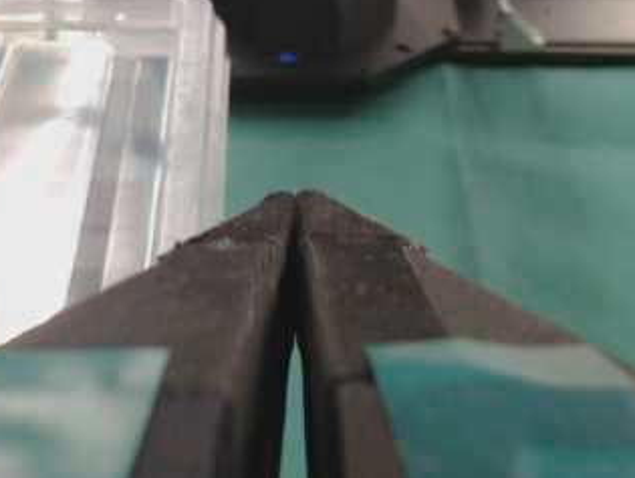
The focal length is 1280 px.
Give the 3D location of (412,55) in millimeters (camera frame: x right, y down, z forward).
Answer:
(50, -96, 670)

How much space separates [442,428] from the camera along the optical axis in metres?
0.080

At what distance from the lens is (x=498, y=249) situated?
587mm

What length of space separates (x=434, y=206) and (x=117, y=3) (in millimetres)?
204

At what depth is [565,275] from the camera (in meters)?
0.575

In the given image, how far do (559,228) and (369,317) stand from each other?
0.511 metres

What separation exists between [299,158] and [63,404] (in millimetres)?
573

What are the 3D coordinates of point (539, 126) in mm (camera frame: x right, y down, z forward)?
(116, -59, 668)

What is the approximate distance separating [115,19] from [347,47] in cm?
20.0

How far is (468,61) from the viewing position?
0.702 m

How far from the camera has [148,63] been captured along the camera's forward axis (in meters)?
0.494

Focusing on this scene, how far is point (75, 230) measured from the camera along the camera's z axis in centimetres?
45.4

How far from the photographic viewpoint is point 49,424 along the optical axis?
0.079 meters

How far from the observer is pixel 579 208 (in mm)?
618

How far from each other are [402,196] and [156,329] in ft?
1.742

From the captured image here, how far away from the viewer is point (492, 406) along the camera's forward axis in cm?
8.2

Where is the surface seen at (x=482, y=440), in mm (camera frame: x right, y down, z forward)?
(10, 12, 79)
